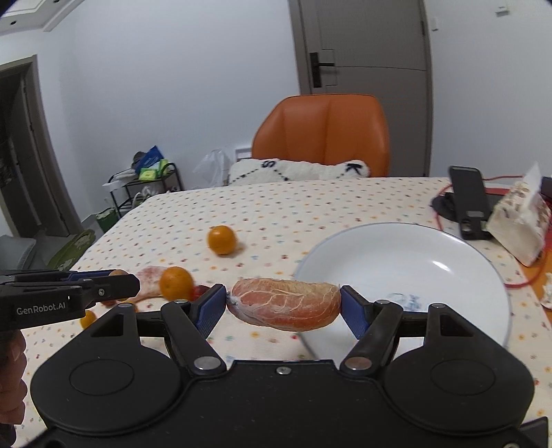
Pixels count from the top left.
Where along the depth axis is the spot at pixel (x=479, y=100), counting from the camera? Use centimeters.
Approximately 82.9 cm.
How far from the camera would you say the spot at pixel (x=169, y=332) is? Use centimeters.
Approximately 7.1 cm.
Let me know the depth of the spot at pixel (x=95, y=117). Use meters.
Approximately 1.675 m.
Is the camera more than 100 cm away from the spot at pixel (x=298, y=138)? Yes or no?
No.
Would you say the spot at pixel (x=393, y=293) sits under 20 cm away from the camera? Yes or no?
No.
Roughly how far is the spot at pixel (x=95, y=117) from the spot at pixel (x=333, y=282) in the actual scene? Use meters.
Approximately 2.467 m.
